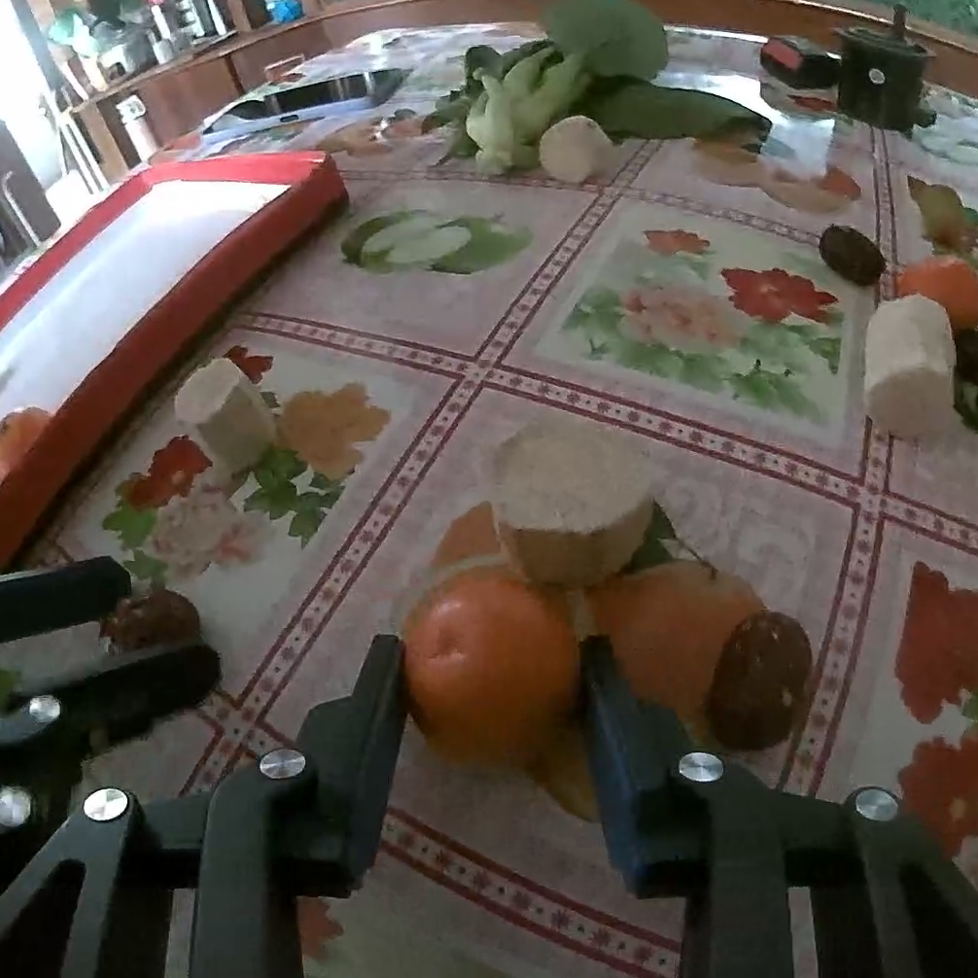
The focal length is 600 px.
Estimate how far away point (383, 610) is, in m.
0.142
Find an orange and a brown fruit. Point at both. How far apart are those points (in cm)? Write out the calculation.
Orange: at (491, 659), depth ≈ 9.9 cm
Brown fruit: at (756, 703), depth ≈ 10.1 cm
Offset across the image ≈ 5.2 cm
Depth offset = 10.1 - 9.9 = 0.2 cm
Straight-line distance = √(offset across the image² + depth offset²) = √(5.2² + 0.2²) = 5.2 cm
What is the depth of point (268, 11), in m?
1.040
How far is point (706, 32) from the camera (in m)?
0.366
